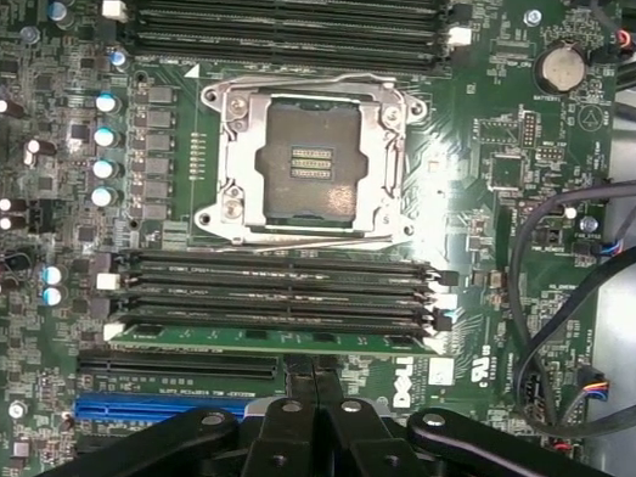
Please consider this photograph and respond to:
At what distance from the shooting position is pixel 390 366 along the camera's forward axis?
0.233 meters

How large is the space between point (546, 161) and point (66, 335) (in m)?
0.241

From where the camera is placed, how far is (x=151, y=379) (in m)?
0.222

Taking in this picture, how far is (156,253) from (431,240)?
128 millimetres

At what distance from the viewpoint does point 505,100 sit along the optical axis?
228 mm

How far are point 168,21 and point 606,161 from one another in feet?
0.709

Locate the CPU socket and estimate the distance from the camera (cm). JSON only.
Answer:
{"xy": [313, 164], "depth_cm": 21.8}

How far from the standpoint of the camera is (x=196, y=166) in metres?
0.216

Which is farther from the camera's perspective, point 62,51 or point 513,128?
point 513,128

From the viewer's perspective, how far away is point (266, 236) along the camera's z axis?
0.720 ft

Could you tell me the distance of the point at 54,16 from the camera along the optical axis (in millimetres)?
197

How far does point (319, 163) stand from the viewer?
219 millimetres

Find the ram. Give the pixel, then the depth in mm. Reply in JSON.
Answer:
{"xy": [275, 335], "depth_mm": 211}

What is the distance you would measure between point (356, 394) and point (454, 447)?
141 mm

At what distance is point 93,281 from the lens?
212mm

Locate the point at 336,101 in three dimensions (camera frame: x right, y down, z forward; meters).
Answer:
(0.008, -0.062, 0.216)

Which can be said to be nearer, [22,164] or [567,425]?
[22,164]

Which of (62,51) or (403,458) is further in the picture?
(62,51)

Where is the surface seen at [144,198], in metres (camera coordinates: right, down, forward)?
(-0.079, -0.018, 0.214)
